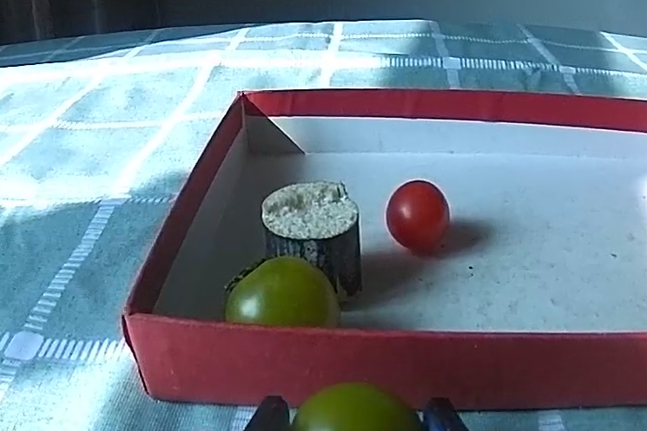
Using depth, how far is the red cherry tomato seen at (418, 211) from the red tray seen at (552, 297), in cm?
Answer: 6.1 cm
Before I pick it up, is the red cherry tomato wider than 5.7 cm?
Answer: no
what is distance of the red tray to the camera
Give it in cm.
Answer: 23.6 cm
